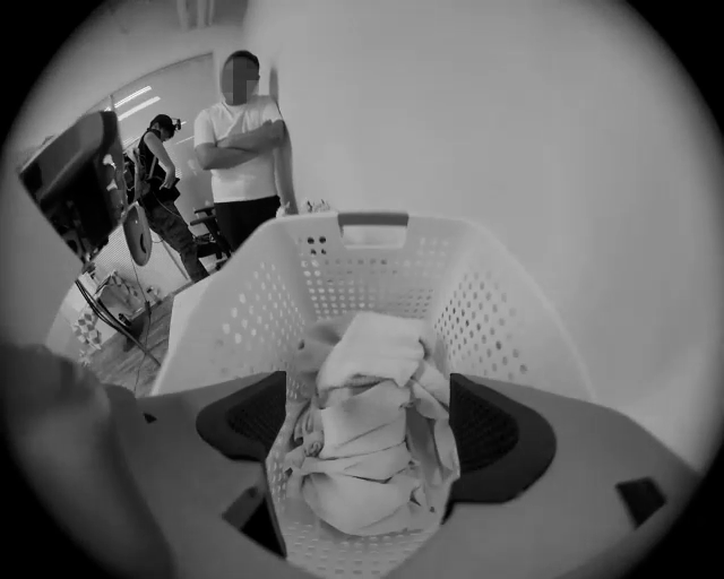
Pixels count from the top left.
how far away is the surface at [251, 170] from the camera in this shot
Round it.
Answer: 27 inches
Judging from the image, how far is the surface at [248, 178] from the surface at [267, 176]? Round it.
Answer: 4 inches
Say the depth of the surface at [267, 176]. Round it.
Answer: 31 inches
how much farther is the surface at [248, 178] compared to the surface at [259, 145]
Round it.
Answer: 4 inches
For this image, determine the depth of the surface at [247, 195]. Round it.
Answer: 30 inches
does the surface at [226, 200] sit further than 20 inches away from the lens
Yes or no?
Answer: yes
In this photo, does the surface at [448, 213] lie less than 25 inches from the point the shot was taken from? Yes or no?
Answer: yes
